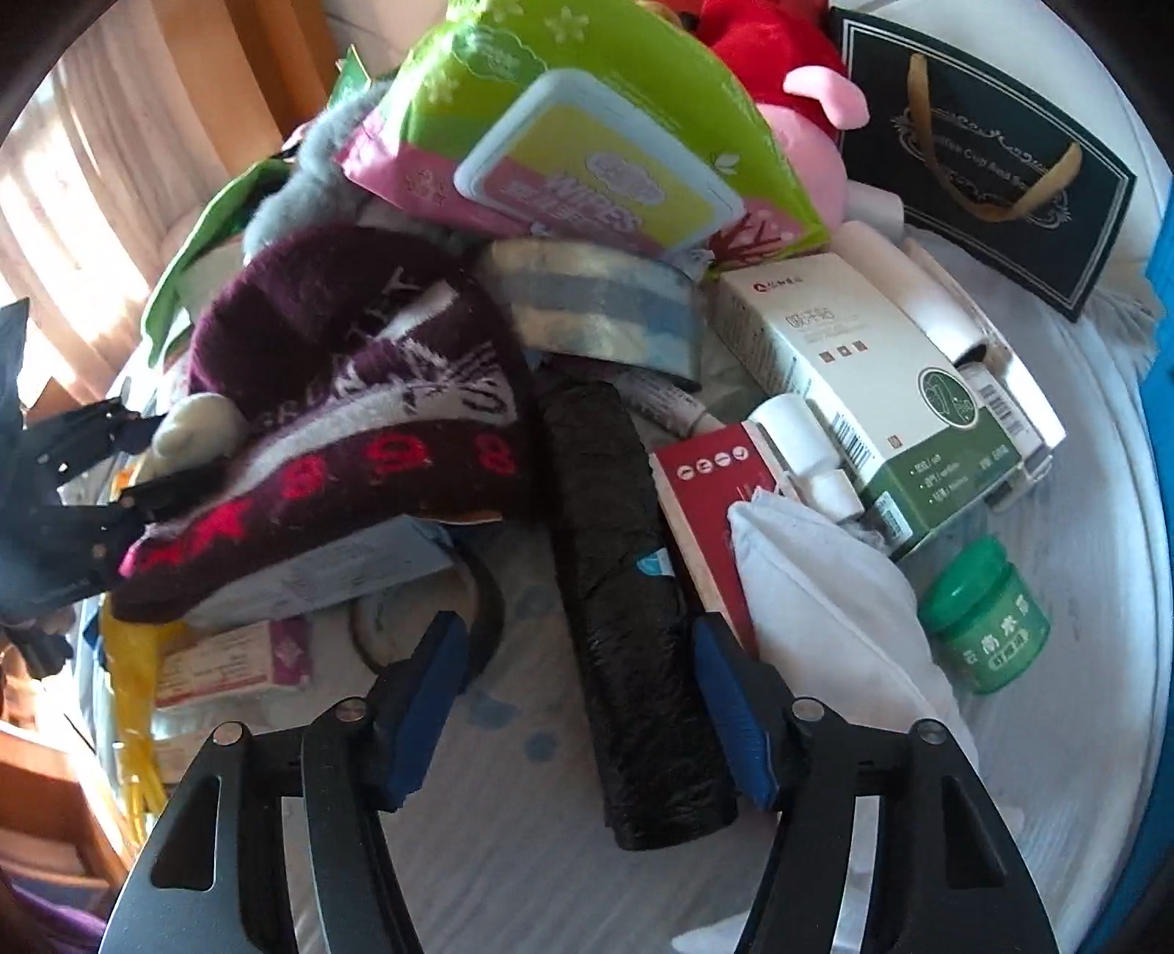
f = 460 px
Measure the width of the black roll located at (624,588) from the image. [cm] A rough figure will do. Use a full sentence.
The real-world width of the black roll located at (624,588) is close to 3 cm.
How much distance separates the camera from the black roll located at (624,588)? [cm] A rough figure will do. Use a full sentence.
The black roll located at (624,588) has a depth from the camera of 13 cm.
